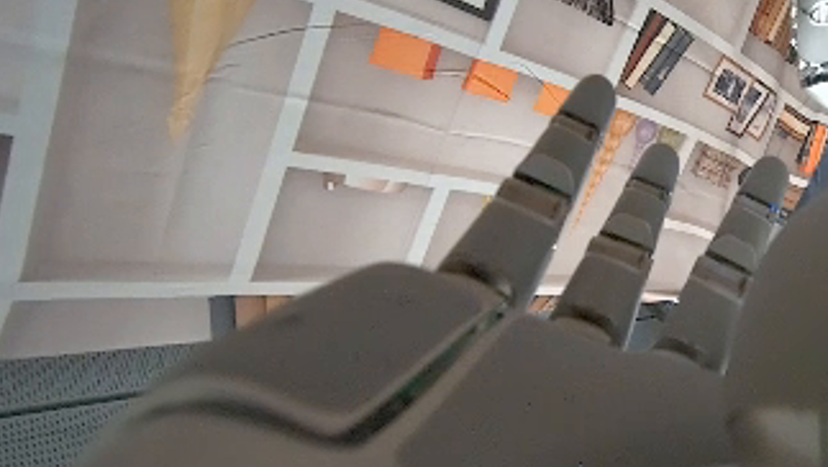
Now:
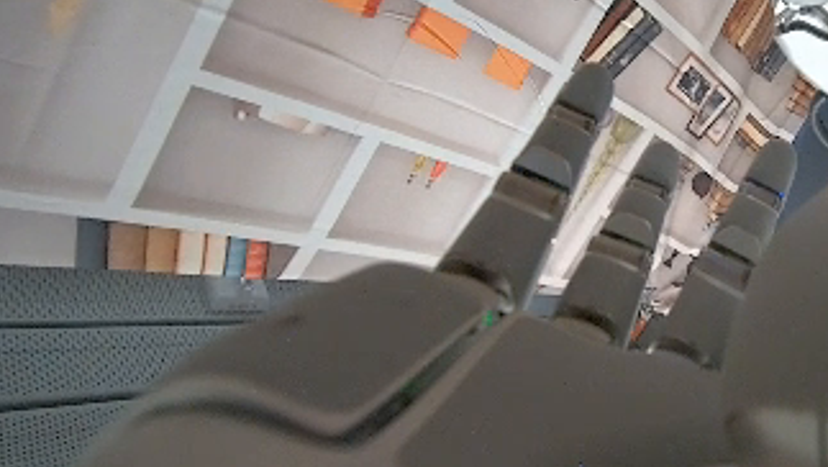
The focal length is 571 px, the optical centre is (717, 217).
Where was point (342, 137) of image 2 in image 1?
[417, 190]
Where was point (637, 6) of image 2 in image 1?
[667, 21]
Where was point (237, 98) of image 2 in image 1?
[325, 171]
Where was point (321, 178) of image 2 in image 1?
[404, 230]
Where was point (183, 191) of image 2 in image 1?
[290, 260]
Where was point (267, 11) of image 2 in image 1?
[342, 89]
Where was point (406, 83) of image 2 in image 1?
[466, 132]
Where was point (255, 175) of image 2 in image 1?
[347, 237]
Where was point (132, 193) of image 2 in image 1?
[249, 269]
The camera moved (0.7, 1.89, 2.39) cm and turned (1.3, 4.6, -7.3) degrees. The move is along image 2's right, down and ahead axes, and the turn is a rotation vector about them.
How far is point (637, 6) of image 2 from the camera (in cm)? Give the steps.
Same point in image 1: (667, 21)
Lens distortion: small, but non-square pixels can throw off triangulation
Estimated depth: about 79.5 cm
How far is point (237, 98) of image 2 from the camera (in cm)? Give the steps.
Same point in image 1: (325, 171)
Lens distortion: small, but non-square pixels can throw off triangulation
Estimated depth: about 55.6 cm
